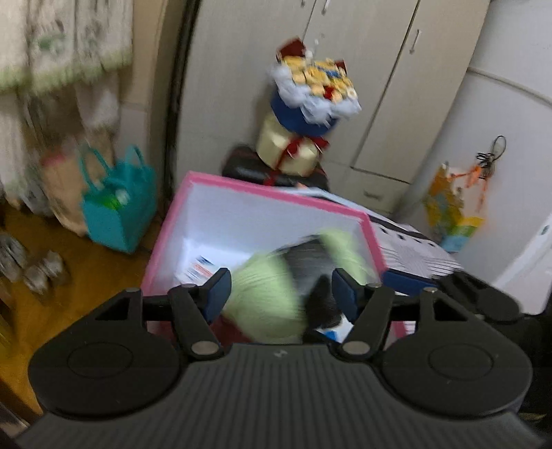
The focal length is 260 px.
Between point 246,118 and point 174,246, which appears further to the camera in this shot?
point 246,118

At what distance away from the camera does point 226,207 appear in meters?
0.287

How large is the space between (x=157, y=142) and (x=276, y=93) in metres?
0.704

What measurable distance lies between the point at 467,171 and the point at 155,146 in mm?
1313

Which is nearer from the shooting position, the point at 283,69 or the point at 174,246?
the point at 174,246

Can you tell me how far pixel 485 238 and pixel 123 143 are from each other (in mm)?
1512

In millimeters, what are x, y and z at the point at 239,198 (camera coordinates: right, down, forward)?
(-43, -16, 279)

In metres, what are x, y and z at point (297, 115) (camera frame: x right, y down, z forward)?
(0.049, -0.254, 0.638)

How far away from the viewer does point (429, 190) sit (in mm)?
897

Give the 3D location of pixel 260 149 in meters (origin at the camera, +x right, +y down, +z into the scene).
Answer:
(-0.059, -0.204, 0.816)

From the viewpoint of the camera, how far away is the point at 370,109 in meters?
0.899

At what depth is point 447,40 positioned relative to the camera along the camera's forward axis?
0.687m

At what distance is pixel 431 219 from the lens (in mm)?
867

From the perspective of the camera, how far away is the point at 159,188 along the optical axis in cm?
115.5

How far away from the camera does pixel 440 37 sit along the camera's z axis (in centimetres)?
68.6

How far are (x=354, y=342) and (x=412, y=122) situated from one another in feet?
3.639

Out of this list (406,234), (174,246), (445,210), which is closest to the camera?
(174,246)

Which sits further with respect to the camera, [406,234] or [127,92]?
[127,92]

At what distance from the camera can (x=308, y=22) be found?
67.6 cm

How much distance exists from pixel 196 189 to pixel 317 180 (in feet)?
2.066

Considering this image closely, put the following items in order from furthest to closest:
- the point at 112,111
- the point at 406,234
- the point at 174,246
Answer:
1. the point at 112,111
2. the point at 406,234
3. the point at 174,246

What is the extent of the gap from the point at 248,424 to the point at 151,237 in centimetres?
121.9

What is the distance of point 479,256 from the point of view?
0.678 meters
